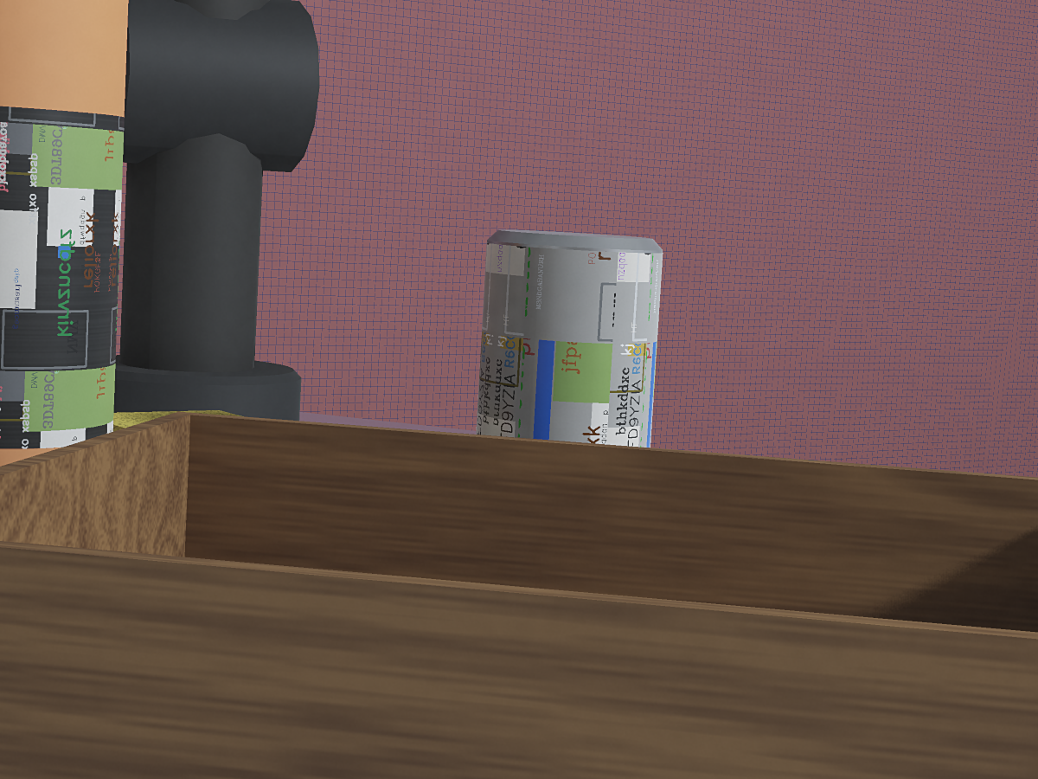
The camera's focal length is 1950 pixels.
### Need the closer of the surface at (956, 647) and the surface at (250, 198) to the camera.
surface at (956, 647)

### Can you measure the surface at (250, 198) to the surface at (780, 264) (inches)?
120.0

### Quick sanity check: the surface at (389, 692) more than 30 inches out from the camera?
Nope.

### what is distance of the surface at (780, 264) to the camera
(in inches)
156.9

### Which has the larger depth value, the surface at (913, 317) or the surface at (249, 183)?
surface at (913, 317)

